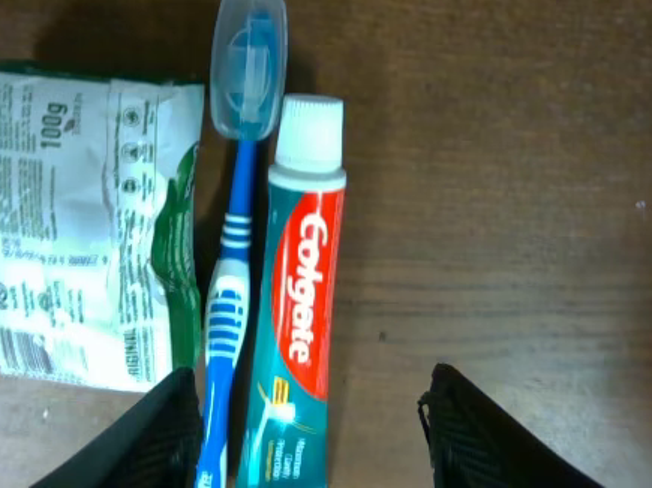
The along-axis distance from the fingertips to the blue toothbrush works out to 5.1 centimetres.
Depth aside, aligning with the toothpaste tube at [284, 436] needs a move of 1.0 centimetres to the left and 5.7 centimetres down.
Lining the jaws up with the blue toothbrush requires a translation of 1.6 centimetres to the left and 5.2 centimetres up.
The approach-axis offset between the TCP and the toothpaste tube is 3.7 centimetres.
